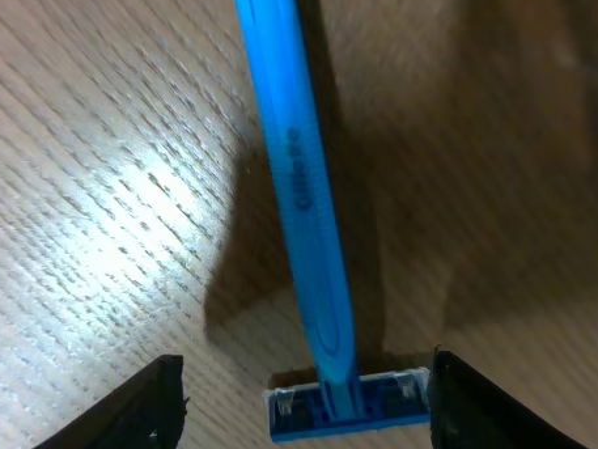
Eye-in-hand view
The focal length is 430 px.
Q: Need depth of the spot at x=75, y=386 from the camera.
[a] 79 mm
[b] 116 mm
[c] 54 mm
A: [b] 116 mm
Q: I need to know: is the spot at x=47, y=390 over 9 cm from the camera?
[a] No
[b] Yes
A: [b] Yes
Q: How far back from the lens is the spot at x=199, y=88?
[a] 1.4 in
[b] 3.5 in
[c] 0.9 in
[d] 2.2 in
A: [b] 3.5 in
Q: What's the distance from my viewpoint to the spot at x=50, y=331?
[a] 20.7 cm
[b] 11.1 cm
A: [b] 11.1 cm
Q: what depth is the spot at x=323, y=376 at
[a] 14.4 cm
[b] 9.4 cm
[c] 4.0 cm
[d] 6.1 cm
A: [b] 9.4 cm
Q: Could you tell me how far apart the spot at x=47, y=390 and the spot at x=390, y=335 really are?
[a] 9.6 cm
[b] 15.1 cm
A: [a] 9.6 cm
